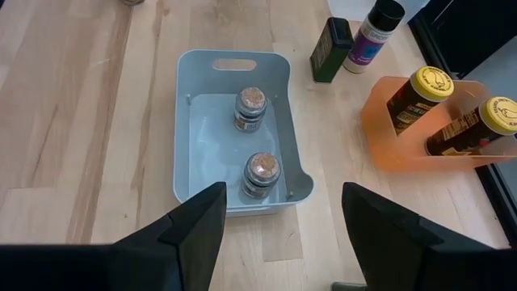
Suppose someone nudged the purple-labelled bottle seen at 384,16 closer to the gripper. In the camera's view, would it shift left or right? left
If the gripper moved a little to the right in this view, would it get closer to the lid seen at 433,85? yes
If a curtain were drawn across the photo starting from the right edge, would the lid be hidden before the centre is? yes
Treating the image as a 2D array with row 0 at the bottom, is the lid in a higher-numbered row than the purple-labelled bottle seen at 384,16? no
